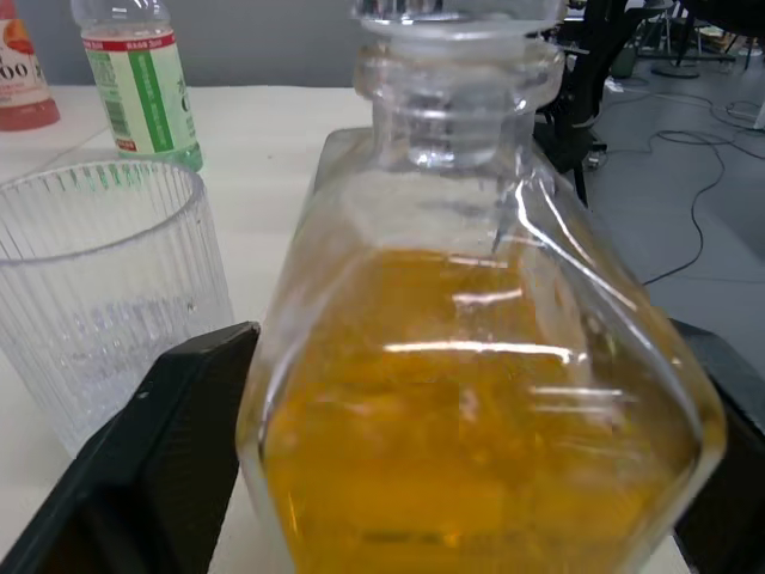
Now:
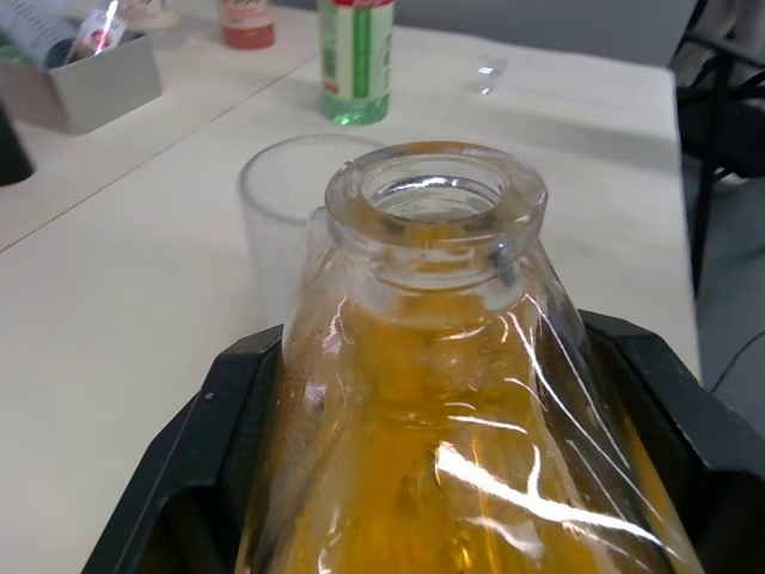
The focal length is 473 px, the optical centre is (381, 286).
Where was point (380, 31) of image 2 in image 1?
[167, 74]
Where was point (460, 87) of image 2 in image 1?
[277, 129]
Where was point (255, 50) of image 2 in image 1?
[36, 129]
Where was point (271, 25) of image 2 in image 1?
[50, 100]
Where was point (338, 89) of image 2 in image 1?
[136, 145]
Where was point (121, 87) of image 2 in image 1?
out of view
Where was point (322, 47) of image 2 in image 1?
[106, 106]
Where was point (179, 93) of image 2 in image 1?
out of view
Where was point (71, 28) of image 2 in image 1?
out of view
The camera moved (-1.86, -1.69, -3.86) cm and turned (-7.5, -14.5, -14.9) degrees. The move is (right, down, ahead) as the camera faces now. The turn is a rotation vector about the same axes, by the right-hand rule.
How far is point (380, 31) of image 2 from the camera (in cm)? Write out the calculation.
In image 1: (167, 74)
Lens distortion: small
With the camera's turn undone = (167, 74) rotated by (7.5, 14.5, 14.9) degrees = (356, -22)
Parallax in y = -22 - 31 = -53 px
Pixels from centre = -22 - 286 = -308 px
Depth = (focal length * move down - pixels from centre * move ahead) / parallax = (473 * (-1.69) - (-308) * (-3.86)) / (-53) = (-799.37 - 1188.88) / (-53) = -1988.25 / (-53) = 37.5 cm
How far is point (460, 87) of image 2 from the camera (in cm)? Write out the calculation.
In image 1: (277, 129)
Lens distortion: small
With the camera's turn undone = (277, 129) rotated by (7.5, 14.5, 14.9) degrees = (449, 53)
Parallax in y = 53 - 87 = -34 px
Pixels from centre = 53 - 286 = -233 px
Depth = (focal length * move down - pixels from centre * move ahead) / parallax = (473 * (-1.69) - (-233) * (-3.86)) / (-34) = (-799.37 - 899.38) / (-34) = -1698.75 / (-34) = 50.0 cm
